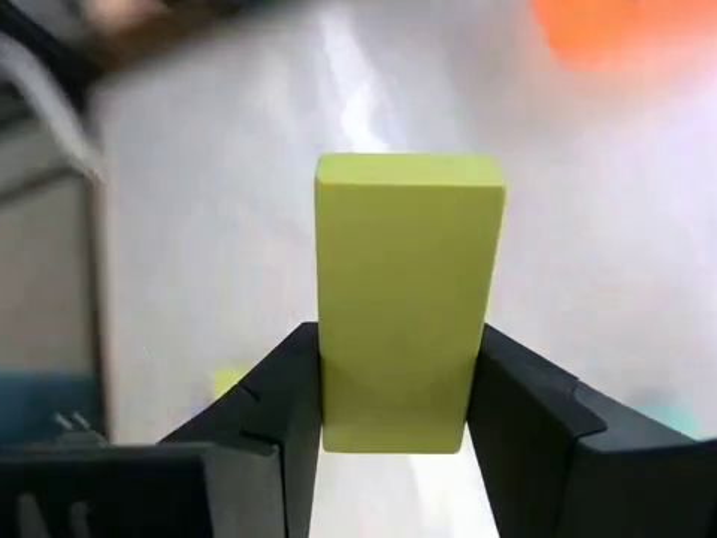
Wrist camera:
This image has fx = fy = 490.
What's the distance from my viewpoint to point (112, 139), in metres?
0.56 metres or so.

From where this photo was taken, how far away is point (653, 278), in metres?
Looks like 0.36 metres.

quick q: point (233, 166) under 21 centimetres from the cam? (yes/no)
No

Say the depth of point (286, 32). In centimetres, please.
Looks like 53 centimetres.

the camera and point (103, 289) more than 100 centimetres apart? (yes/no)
No

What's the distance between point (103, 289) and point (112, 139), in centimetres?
Approximately 18 centimetres.

